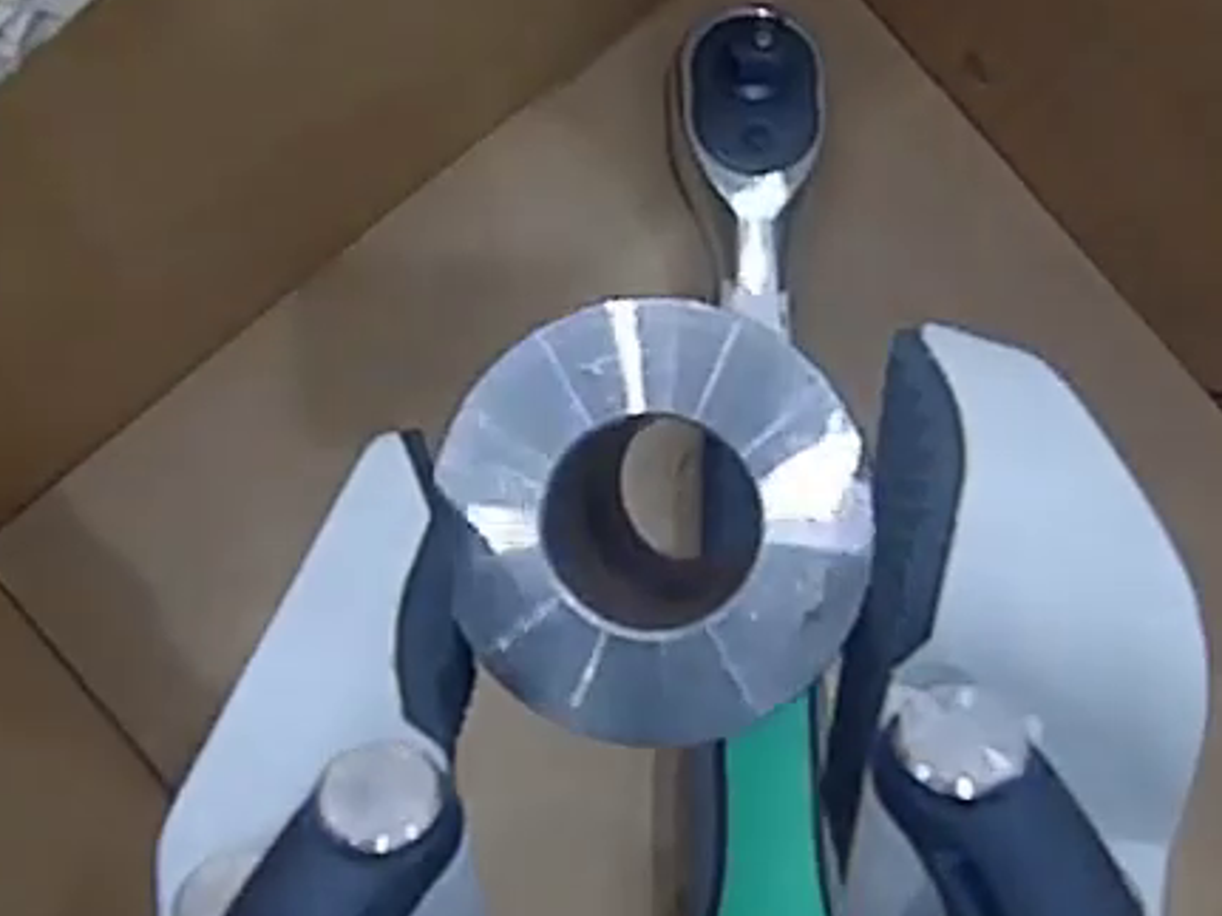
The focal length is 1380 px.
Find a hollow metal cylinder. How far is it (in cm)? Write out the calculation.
Location: (630, 639)
Endpoints: (456, 552), (868, 488)
Size in pixels = √((868 - 456)² + (552 - 488)²) = 417 px
Actual size ≈ 3.4 cm
Distance = focal length × actual size / size in pixels = 1380 × 3.4 / 417 = 11.3 cm
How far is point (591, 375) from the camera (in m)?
0.117
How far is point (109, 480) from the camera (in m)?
0.277
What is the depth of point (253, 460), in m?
0.283
